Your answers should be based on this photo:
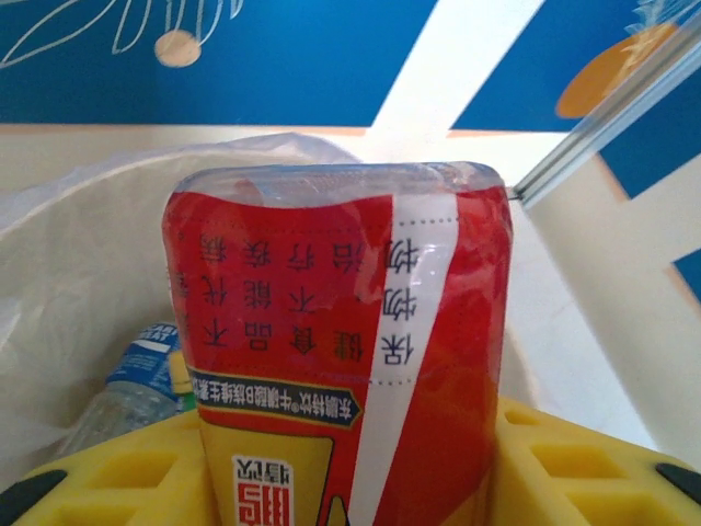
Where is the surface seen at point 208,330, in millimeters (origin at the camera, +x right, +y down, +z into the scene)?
(-21, 10, 62)

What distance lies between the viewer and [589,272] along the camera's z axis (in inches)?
29.20

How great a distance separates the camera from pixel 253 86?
41.9cm

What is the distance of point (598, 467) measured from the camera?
0.07 m

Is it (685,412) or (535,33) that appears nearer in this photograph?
(535,33)

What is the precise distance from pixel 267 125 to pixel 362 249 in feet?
1.48

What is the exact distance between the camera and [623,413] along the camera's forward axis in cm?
62.4

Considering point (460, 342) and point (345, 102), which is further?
point (345, 102)

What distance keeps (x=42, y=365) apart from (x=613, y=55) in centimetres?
68.5

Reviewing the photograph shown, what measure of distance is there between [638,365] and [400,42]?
0.62m

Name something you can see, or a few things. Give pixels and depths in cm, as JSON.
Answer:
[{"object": "blue-labelled bottle", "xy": [142, 378], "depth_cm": 26.9}, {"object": "red-labelled bottle", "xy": [340, 351], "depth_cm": 5.9}, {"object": "plastic liner", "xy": [66, 230], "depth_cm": 19.3}]

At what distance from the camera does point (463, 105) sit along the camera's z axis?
1.807 feet

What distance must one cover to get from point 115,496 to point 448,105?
0.56m

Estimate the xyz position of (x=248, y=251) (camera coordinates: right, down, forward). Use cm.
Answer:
(-1.4, -0.1, 5.9)

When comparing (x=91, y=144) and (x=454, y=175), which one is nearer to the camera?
(x=454, y=175)

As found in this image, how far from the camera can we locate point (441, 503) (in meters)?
0.07

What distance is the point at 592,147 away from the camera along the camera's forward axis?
700 mm

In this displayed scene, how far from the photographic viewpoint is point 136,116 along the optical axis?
406mm
